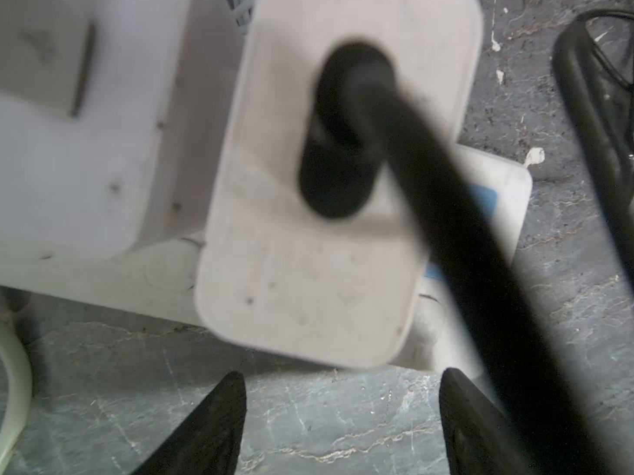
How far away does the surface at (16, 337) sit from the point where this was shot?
The depth is 13.0 cm.

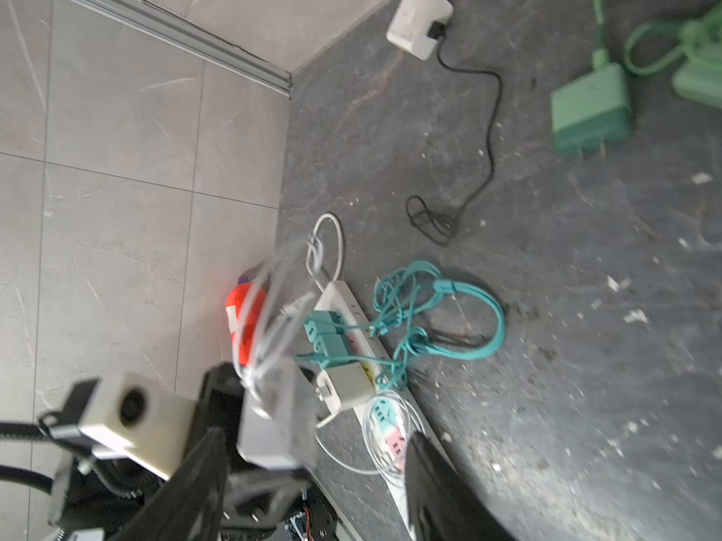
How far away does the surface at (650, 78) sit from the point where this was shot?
The depth is 24.6 cm.

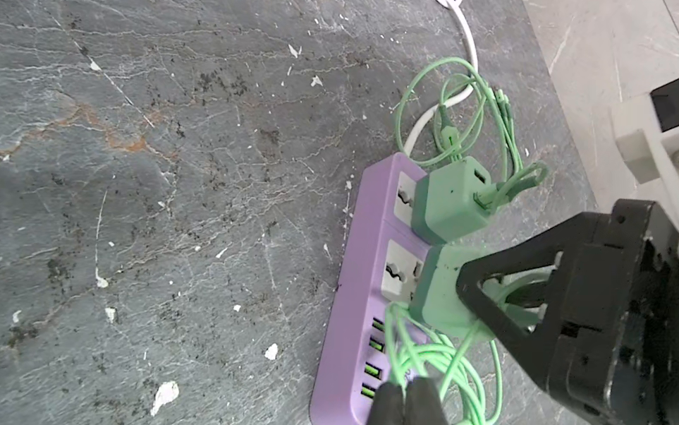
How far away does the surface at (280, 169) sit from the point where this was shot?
The depth is 28.8 cm.

